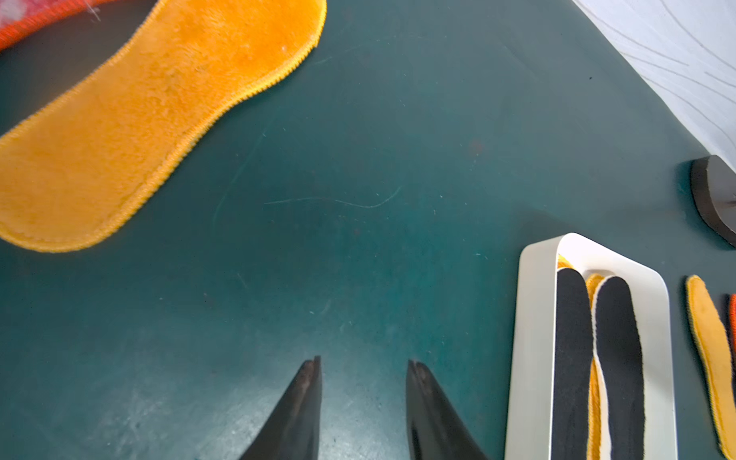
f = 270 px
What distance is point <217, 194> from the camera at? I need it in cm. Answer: 16.6 cm
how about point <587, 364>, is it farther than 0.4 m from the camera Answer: nope
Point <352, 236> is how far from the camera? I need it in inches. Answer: 7.7 in
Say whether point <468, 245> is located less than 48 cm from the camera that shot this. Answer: yep
